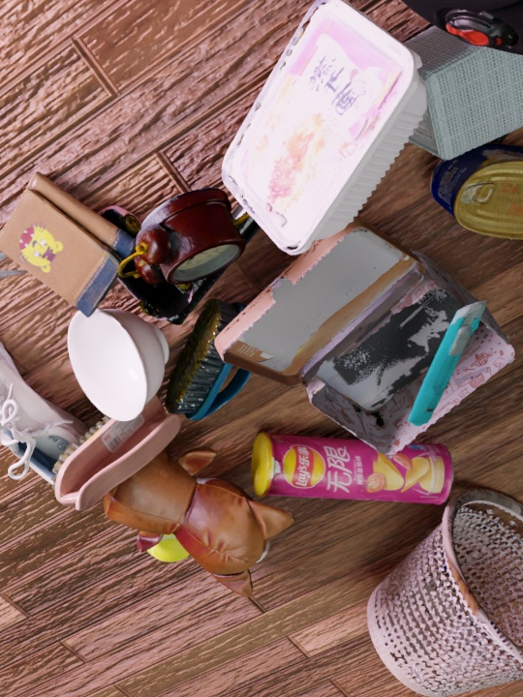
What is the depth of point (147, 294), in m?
0.820
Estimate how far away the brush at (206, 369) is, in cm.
90.8
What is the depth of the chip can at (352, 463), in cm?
99.2
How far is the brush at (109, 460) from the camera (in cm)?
89.6
